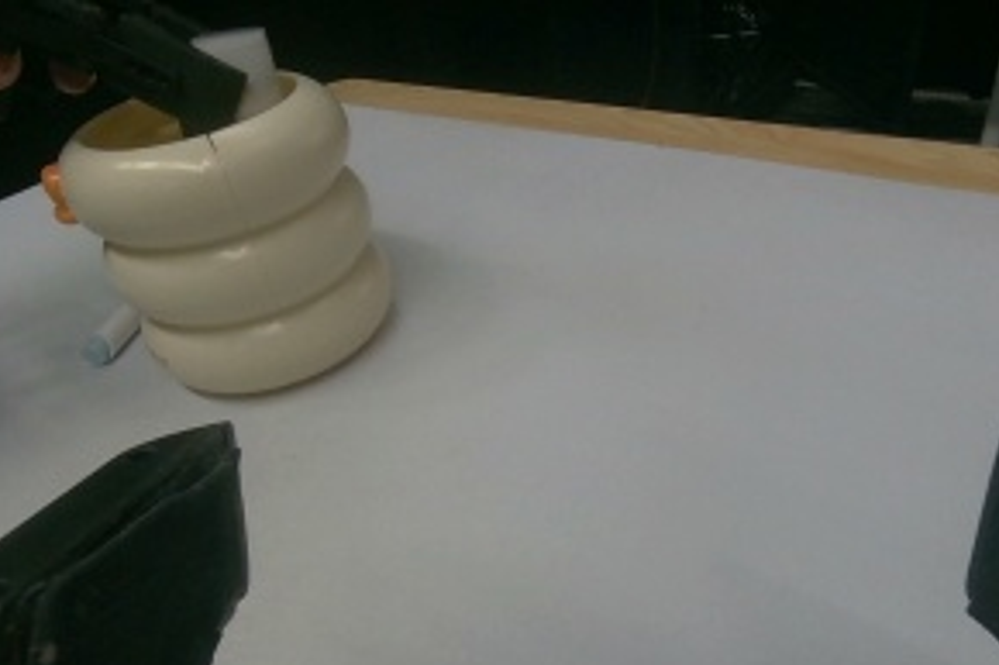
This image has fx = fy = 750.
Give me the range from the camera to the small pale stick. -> 0.332 m
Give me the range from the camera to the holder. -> 0.256 m
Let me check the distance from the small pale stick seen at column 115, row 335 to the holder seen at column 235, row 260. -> 0.114 m
